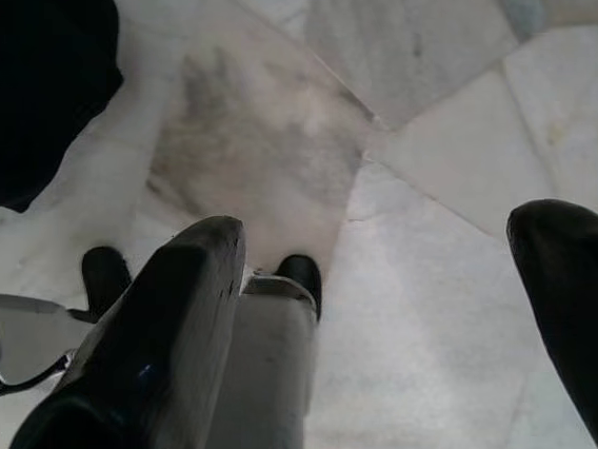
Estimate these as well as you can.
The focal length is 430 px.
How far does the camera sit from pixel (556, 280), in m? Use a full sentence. Relative to the camera, pixel (556, 280) sits at a depth of 0.079 m.
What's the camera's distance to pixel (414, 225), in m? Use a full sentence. Pixel (414, 225) is at a depth of 0.625 m.
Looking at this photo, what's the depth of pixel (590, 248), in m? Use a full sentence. The distance between the camera and pixel (590, 248) comes out to 0.071 m.
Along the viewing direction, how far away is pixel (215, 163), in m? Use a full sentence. In this image, the depth of pixel (215, 163) is roughly 0.635 m.
